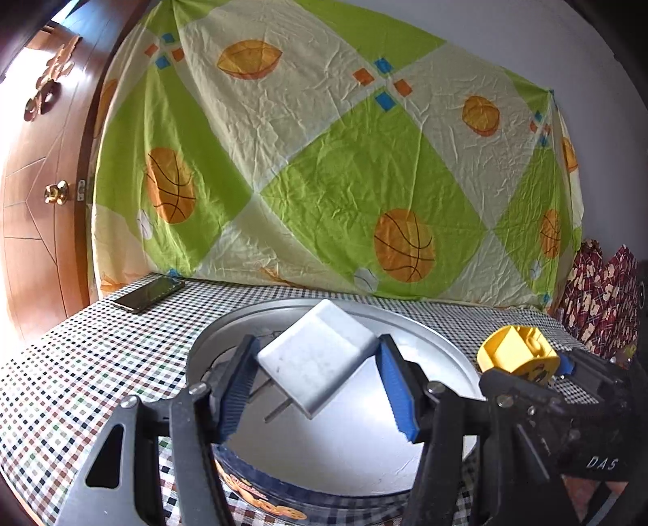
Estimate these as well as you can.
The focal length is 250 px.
1. the round metal tin seen at (446, 344) vs the dark phone seen at (148, 294), which is further away
(A) the round metal tin
(B) the dark phone
B
2. Which is closest to the camera between the green patterned sheet seen at (324, 162) and the white wall charger seen at (316, 360)?
(A) the green patterned sheet
(B) the white wall charger
B
3. which one closer to camera, pixel (450, 172) or the yellow block seen at (516, 352)?
(A) the yellow block seen at (516, 352)
(B) pixel (450, 172)
A
4. What distance separates pixel (256, 132) from the camera?
(A) 272 millimeters
(B) 639 millimeters
(C) 417 millimeters
(D) 177 millimeters
C
5. From where the camera stands, is pixel (246, 344) or pixel (414, 394) closer?
(A) pixel (246, 344)
(B) pixel (414, 394)
B
